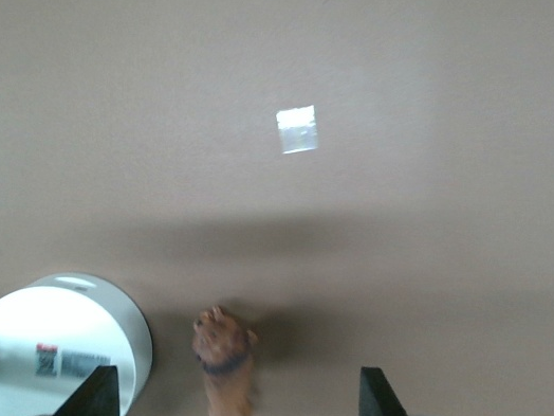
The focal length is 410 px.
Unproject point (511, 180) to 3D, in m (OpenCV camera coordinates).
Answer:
(0.164, -0.019, 0.290)

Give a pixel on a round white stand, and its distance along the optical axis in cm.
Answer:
(63, 349), 27.4 cm

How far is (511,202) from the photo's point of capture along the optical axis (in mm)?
291

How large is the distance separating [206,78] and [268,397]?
23.6cm

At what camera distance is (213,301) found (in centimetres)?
29.8

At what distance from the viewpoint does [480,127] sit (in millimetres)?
286

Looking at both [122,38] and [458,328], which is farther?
[458,328]

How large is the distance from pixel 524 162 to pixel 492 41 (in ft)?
0.279

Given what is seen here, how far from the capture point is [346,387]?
30.4cm

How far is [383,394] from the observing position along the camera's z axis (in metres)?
0.126

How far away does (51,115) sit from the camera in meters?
0.284

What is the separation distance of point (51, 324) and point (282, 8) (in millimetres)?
264

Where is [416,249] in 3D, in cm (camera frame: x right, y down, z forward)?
(9.9, 3.0, 29.4)

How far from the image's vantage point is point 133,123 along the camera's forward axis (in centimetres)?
28.5

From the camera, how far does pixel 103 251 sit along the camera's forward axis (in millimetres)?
294

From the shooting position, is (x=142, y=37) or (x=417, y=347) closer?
(x=142, y=37)

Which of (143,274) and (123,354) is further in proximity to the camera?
(143,274)

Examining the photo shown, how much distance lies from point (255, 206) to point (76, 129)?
137 millimetres
